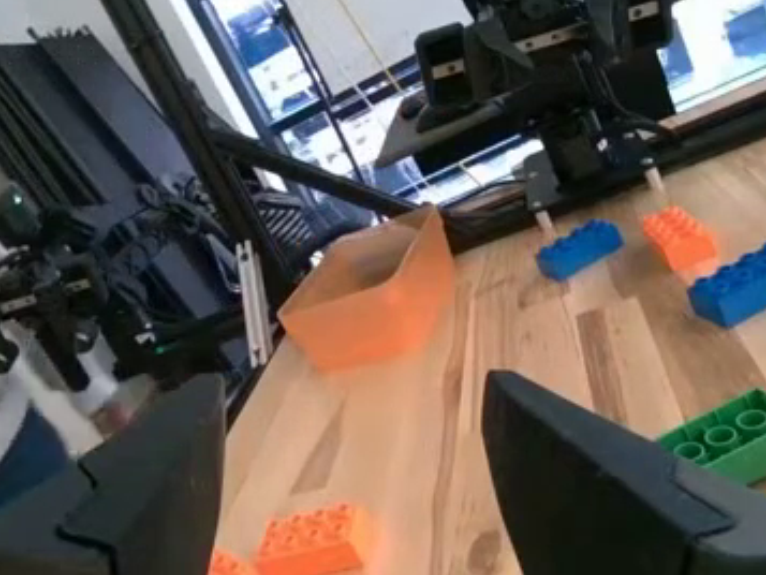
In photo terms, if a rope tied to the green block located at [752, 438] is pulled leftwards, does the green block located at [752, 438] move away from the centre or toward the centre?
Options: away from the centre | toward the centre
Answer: toward the centre
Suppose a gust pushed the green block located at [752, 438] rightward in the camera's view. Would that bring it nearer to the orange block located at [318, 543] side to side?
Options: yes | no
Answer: no
